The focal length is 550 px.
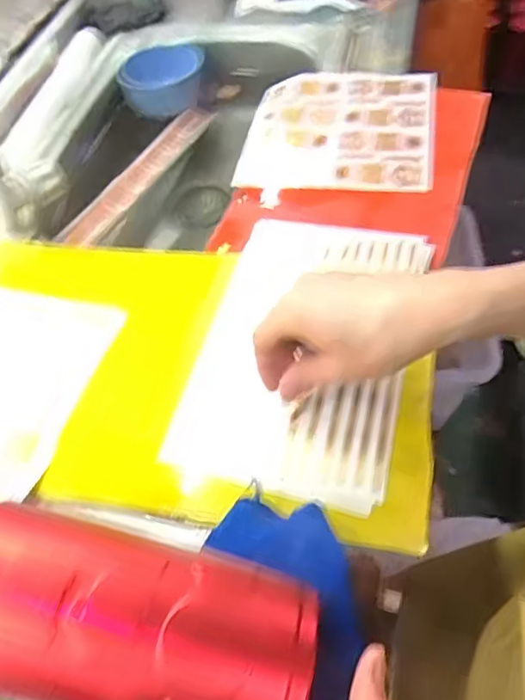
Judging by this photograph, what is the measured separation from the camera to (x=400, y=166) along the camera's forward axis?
22.07 inches

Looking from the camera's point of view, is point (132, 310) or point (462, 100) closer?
point (132, 310)

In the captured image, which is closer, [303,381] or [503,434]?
[303,381]

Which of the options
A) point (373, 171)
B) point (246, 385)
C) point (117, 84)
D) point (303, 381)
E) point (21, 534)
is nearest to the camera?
point (21, 534)

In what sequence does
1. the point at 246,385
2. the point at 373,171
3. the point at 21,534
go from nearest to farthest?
1. the point at 21,534
2. the point at 246,385
3. the point at 373,171

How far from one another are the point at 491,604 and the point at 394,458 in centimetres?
17.9

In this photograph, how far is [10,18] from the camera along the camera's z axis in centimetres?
81.7

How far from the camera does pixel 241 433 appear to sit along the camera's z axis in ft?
1.40

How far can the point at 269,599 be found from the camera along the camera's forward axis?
26.5 cm

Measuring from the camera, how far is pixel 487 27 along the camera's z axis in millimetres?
1587

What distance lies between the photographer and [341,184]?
1.832 feet

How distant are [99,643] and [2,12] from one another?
0.93 metres

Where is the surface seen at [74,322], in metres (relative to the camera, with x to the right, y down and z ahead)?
(-0.169, -0.025, 0.496)

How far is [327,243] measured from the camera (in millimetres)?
507

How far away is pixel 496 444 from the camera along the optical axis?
43.34 inches

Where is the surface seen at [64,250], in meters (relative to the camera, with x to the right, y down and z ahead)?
(-0.192, -0.096, 0.536)

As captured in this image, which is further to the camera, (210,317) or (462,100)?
(462,100)

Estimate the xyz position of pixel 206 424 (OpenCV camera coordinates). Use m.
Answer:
(-0.044, 0.058, 0.435)

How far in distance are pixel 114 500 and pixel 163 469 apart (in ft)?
0.13

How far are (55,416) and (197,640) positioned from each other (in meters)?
0.26

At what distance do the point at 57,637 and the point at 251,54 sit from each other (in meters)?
0.76

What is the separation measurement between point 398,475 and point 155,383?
0.21m

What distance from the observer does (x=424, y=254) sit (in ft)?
1.63
